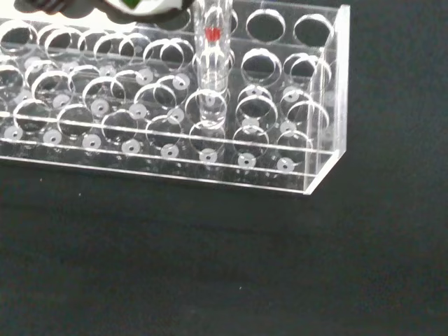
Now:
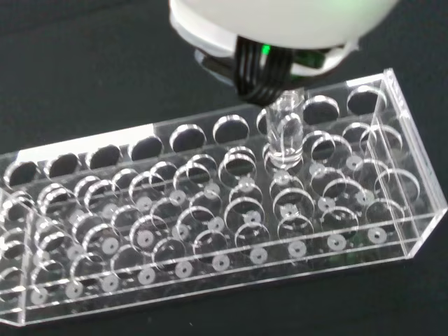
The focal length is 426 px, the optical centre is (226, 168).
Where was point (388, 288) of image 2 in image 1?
[276, 213]
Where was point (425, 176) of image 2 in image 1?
[337, 117]
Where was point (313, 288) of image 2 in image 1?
[209, 195]
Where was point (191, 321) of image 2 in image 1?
[85, 192]
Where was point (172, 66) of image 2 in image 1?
out of view
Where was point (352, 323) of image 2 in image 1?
[233, 234]
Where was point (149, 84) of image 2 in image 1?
out of view
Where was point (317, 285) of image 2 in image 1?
[214, 193]
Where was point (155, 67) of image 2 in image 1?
out of view
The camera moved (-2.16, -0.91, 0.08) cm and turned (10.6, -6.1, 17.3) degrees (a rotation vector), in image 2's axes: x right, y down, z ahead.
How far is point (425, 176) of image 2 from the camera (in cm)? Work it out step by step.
Match in image 1: (337, 117)
Lens distortion: small
With the camera's turn undone = (337, 117) rotated by (-10.6, 6.1, -17.3) degrees = (376, 156)
Shift in x = 376 − 425 = -49 px
Pixels from centre = 376 − 226 = 150 px
Depth = (focal length × move right − pixels from centre × move ahead) ÷ shift = (426 × (-2.16) − 150 × 0.08) ÷ (-49) = (-920.16 − 12) ÷ (-49) = -932.16 ÷ (-49) = 19.0 cm
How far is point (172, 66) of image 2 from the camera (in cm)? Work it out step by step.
Match in image 1: out of view, so can't triangulate
Depth by eye ≈ 35.4 cm
